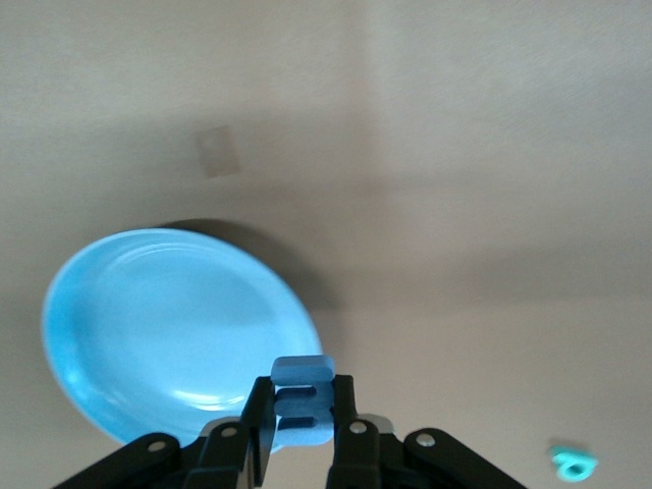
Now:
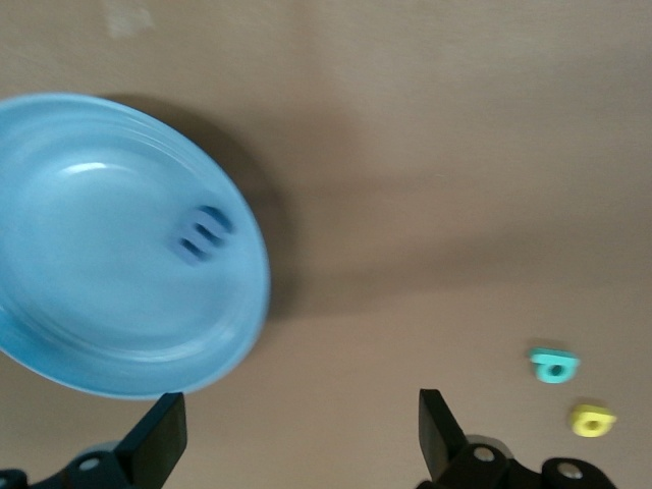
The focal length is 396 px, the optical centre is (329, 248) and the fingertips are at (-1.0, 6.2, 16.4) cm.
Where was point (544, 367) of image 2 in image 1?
[565, 466]
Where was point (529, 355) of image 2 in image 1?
[552, 453]
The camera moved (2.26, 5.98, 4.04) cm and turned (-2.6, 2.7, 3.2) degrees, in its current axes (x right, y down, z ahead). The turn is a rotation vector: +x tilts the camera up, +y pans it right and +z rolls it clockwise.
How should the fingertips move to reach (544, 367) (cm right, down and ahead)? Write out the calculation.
In image 1: (565, 466)
Lens distortion: small
Corrected for the turn = (565, 466) rotated by (2.6, -2.7, -3.2) degrees = (546, 426)
Disparity in y = 426 - 367 = 59 px
Pixels from centre = 426 - 248 = 178 px
Depth = (focal length * move down - pixels from centre * move ahead) / disparity = (396 * 5.98 - 178 * 4.04) / 59 = (2368.08 - 719.12) / 59 = 1648.96 / 59 = 27.9 cm
Right of the camera ≈ 15.3 cm
Down from the camera ≈ 8.5 cm
From the fingertips = (right, down, depth) - fingertips = (15.3, 8.5, 27.9) - (-1.0, 6.2, 16.4) = (16.3, 2.3, 11.5) cm
Between the fingers? no
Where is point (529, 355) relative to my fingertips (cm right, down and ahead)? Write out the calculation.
In image 1: (552, 453)
Lens distortion: small
Corrected for the turn = (552, 453) rotated by (2.6, -2.7, -3.2) degrees = (534, 414)
Disparity in y = 414 - 355 = 59 px
Pixels from centre = 414 - 248 = 166 px
Depth = (focal length * move down - pixels from centre * move ahead) / disparity = (396 * 5.98 - 166 * 4.04) / 59 = (2368.08 - 670.64) / 59 = 1697.44 / 59 = 28.8 cm
Right of the camera ≈ 14.7 cm
Down from the camera ≈ 7.8 cm
From the fingertips = (right, down, depth) - fingertips = (14.7, 7.8, 28.8) - (-1.0, 6.2, 16.4) = (15.7, 1.6, 12.4) cm
Between the fingers? no
